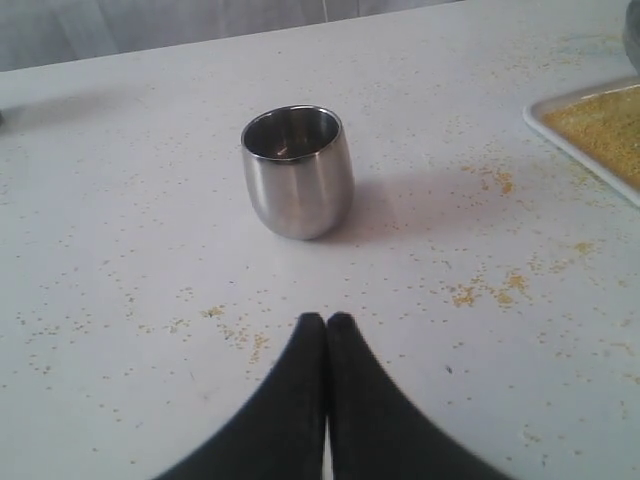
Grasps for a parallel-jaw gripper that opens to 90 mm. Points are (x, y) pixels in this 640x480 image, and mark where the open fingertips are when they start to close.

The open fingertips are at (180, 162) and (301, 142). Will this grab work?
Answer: No

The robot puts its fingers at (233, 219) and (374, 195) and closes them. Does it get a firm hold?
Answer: No

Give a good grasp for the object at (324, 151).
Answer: [[232, 178], [361, 156]]

